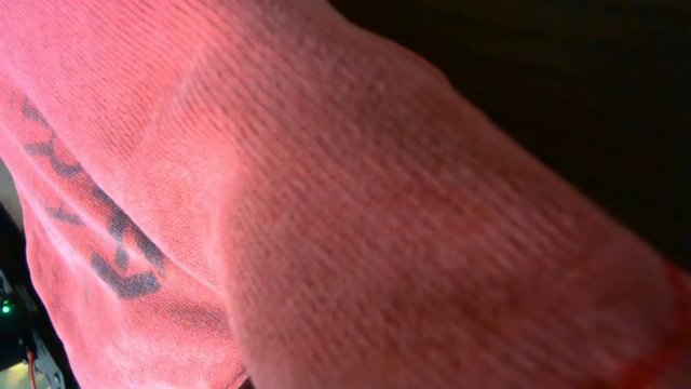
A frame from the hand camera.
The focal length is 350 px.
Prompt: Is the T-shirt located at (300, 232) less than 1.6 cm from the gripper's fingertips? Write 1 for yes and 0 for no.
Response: 0

